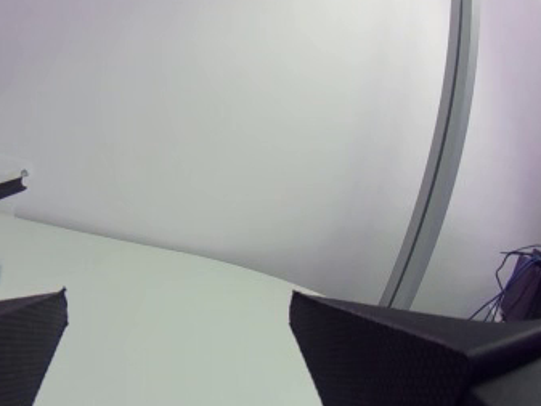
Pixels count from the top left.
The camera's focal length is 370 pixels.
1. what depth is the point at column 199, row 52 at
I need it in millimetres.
712 millimetres
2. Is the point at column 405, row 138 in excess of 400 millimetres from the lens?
yep
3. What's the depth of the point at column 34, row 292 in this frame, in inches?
16 inches
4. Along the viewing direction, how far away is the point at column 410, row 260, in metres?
0.71 metres
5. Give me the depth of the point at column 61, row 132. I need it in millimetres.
657 millimetres
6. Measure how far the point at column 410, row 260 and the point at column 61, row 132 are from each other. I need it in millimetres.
766 millimetres
